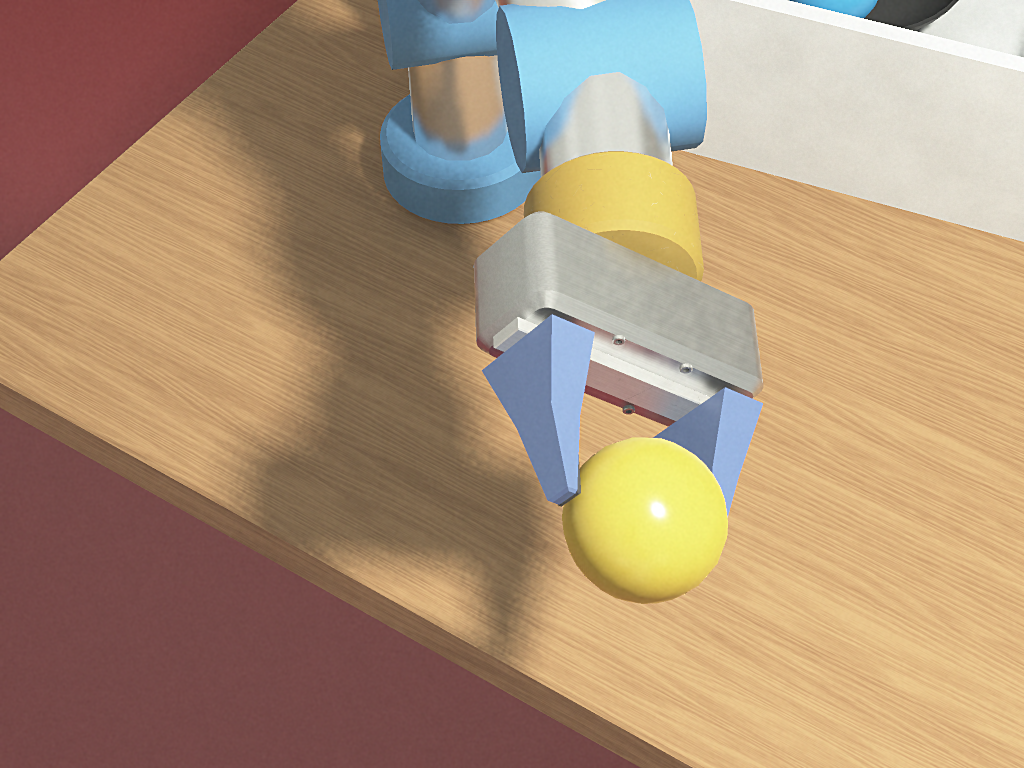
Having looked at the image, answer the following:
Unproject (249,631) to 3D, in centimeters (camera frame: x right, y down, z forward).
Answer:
(-26.7, 25.2, 208.3)

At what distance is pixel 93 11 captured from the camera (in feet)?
9.00

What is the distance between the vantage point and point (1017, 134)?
3.665 feet

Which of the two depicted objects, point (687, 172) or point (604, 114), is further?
point (687, 172)

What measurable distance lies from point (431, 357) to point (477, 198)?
106 millimetres

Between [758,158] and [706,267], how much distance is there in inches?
3.43

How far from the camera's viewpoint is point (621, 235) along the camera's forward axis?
802 millimetres

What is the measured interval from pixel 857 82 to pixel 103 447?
18.08 inches

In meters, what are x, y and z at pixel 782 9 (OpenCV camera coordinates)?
(0.149, -0.206, 1.124)

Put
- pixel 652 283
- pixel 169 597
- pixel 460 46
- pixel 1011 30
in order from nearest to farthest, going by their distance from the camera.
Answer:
pixel 652 283
pixel 460 46
pixel 1011 30
pixel 169 597

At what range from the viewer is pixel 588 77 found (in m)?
0.85

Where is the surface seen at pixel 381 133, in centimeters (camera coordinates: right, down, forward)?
(-7.6, -14.6, 119.6)

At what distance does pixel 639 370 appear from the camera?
795 mm

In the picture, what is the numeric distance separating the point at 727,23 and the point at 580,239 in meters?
0.40

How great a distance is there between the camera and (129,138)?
2575 mm

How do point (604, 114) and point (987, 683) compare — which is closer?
point (604, 114)

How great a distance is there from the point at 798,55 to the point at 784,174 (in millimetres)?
91

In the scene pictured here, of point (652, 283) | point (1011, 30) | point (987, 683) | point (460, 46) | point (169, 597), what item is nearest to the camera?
point (652, 283)

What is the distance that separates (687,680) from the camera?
0.98 m

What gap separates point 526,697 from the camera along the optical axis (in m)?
1.00

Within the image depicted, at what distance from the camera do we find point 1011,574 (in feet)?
3.35

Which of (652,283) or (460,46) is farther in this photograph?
(460,46)

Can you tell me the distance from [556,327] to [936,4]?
624mm
